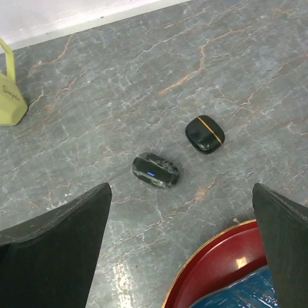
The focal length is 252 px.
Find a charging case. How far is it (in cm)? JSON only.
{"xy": [155, 170], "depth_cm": 33.0}
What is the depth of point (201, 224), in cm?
32.9
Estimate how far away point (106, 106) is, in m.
0.394
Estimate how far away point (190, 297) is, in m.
0.296
